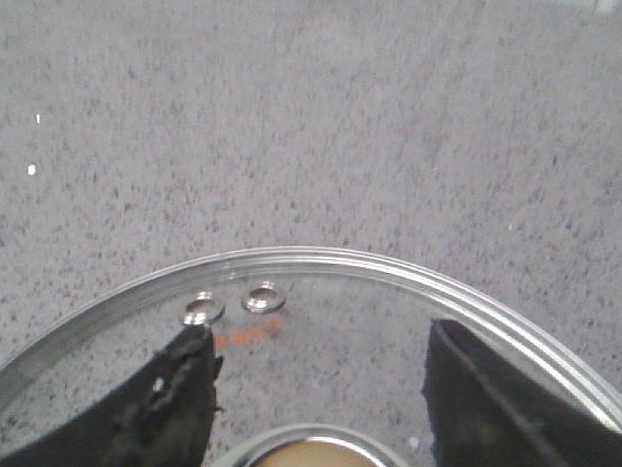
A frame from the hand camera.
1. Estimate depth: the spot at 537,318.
Around 0.232 meters
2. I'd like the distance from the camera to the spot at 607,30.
Around 0.402 meters
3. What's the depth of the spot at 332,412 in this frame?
Around 0.198 meters
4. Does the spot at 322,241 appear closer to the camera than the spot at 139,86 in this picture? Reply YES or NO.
YES
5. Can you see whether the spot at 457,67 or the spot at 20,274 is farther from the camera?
The spot at 457,67
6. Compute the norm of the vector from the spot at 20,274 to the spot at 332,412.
Around 0.134 meters
